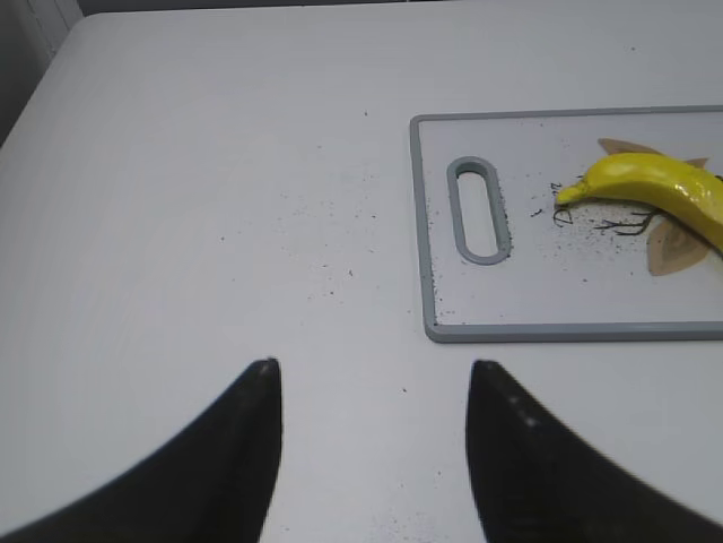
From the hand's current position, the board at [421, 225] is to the right.
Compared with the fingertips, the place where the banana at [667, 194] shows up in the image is higher.
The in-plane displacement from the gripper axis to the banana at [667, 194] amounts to 21.6 centimetres to the right and 2.8 centimetres down.
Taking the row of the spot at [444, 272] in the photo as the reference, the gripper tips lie below it.
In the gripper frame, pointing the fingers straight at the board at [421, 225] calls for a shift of 4.0 centimetres to the right and 5.6 centimetres down.
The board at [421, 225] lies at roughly 43.0 centimetres from the camera.
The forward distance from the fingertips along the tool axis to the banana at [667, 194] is 29.6 centimetres.
